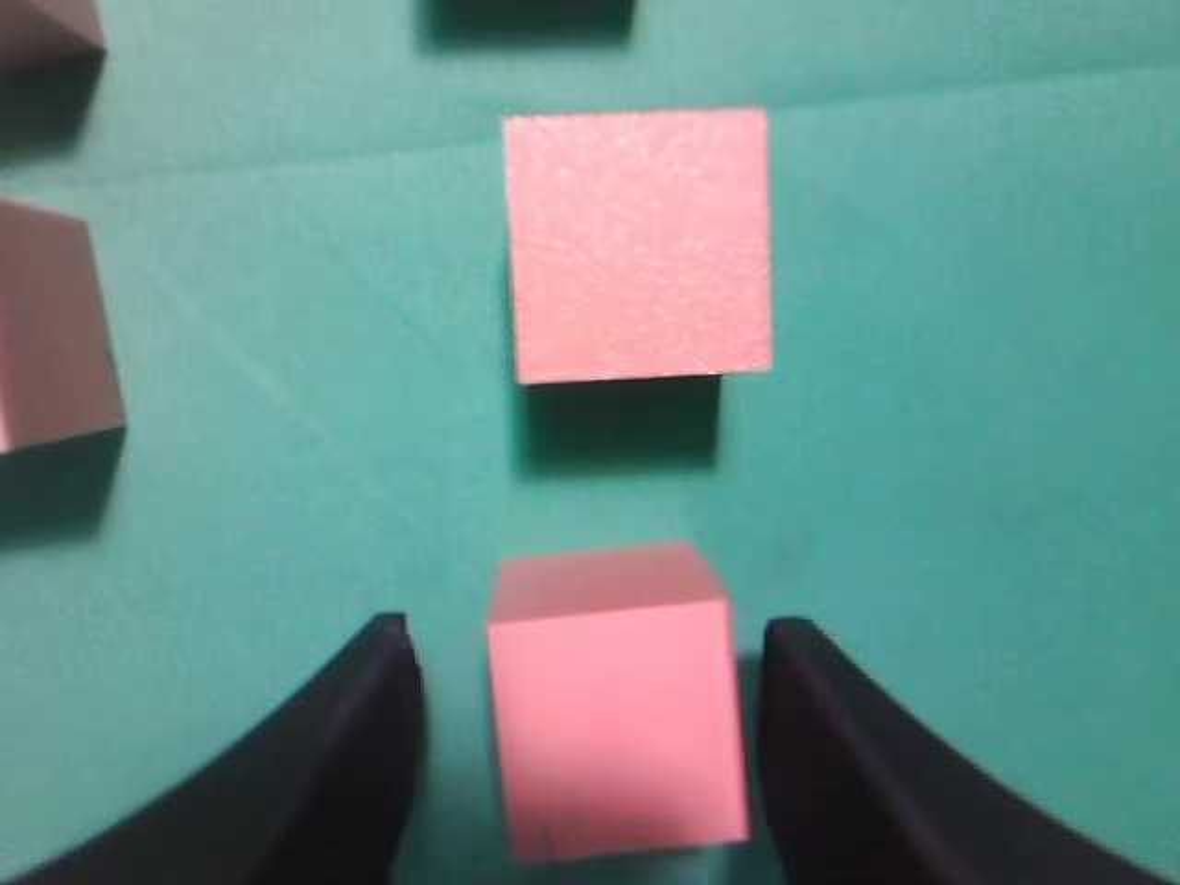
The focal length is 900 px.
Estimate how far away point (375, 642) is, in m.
0.10
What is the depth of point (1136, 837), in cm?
15.3
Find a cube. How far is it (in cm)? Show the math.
Location: (613, 640)
Opposite edges: (494, 714), (737, 689)
Apparent size = √((737 - 494)² + (714 - 689)²) = 244 px
Actual size ≈ 3.0 cm
Depth = focal length × actual size / apparent size = 900 × 3.0 / 244 = 11.1 cm
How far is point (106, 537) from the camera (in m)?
0.14
